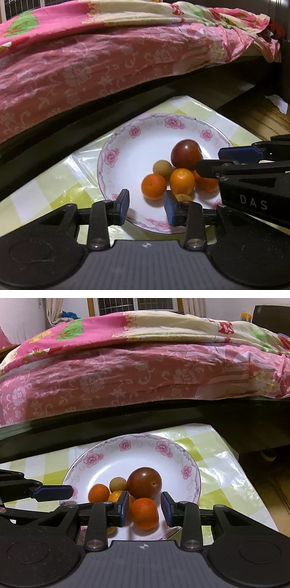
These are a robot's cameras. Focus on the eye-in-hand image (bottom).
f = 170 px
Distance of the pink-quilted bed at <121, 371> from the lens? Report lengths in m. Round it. The camera is 0.27 m from the pink-quilted bed at <121, 371>.
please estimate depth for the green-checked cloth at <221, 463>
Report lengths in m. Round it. About 0.24 m from the camera.
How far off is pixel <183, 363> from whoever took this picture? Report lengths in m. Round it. Looks like 0.26 m.
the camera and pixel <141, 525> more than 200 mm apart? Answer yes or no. no
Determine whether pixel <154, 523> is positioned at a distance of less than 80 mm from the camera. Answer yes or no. no
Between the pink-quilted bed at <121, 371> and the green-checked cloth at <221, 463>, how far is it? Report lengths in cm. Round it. Best guess: 22 cm.
